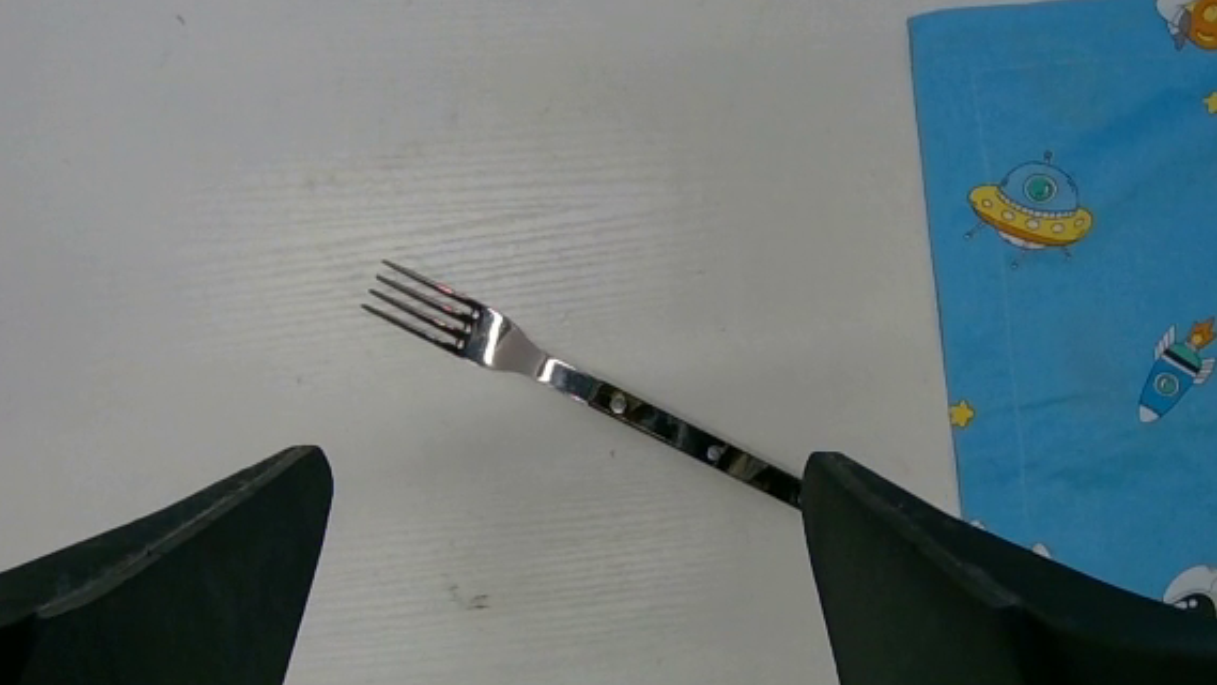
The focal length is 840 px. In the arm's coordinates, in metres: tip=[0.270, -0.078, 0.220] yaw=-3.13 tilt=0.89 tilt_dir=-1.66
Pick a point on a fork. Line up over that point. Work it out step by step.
Fork: pixel (565, 367)
Spot straight below the gripper: (527, 411)
Error right in the image: about 0.015 m
Error up in the image: about 0.019 m
Image right, in the arm's axes = (cos(yaw), sin(yaw)) = (cos(-3.13), sin(-3.13)) = (-1.000, -0.012)
Image up, in the arm's axes = (-sin(yaw), cos(yaw)) = (0.012, -1.000)
Move = error right * image right + error up * image up = 0.015 * (-1.000, -0.012) + 0.019 * (0.012, -1.000) = (-0.015, -0.019) m
Target = tip + move = (0.270, -0.078) + (-0.015, -0.019) = (0.255, -0.097) m
Length of the move = sqrt((-0.015)^2 + (-0.019)^2) = 0.024 m
Lined up already (within 0.02 m)? 0.024 >= 0.02, so no
